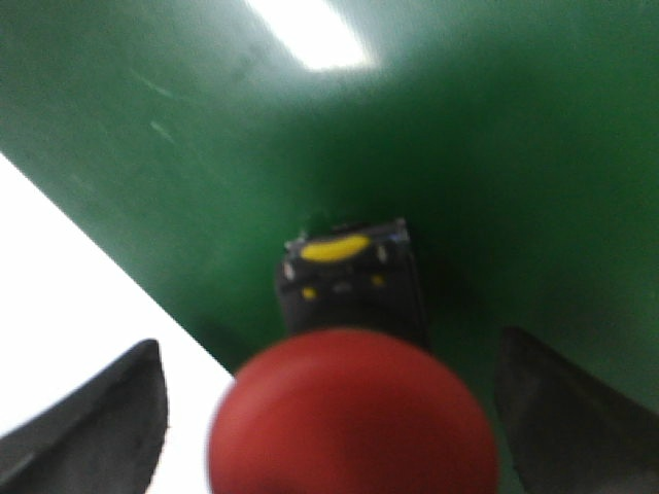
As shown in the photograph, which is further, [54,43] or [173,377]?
[173,377]

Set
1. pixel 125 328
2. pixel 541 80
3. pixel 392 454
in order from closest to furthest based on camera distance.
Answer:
pixel 392 454
pixel 541 80
pixel 125 328

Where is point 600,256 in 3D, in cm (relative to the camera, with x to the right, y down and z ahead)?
(6.9, 0.5, 12.8)

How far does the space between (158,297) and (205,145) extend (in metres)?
0.045

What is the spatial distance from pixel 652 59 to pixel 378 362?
3.72 inches

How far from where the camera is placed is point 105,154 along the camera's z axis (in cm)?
13.5

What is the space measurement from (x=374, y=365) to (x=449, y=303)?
5.4 cm

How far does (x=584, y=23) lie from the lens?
116 millimetres

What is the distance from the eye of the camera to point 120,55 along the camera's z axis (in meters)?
0.129

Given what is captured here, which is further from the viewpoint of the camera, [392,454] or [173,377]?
[173,377]

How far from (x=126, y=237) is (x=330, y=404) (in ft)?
0.268

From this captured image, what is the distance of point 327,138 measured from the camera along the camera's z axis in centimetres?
12.8

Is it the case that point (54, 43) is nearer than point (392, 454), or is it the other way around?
point (392, 454)

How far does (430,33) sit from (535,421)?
8.7 centimetres

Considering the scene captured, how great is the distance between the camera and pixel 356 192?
0.429ft

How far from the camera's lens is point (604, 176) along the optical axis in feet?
0.405

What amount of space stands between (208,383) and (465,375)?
0.434ft

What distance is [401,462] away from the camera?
0.280 ft

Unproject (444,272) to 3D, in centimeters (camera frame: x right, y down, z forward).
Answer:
(3.1, 1.0, 13.3)

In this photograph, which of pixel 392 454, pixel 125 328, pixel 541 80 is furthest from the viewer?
pixel 125 328

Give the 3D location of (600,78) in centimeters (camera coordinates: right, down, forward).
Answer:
(6.4, -3.6, 11.8)

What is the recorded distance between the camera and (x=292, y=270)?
0.120 m

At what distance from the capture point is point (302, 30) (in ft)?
0.402
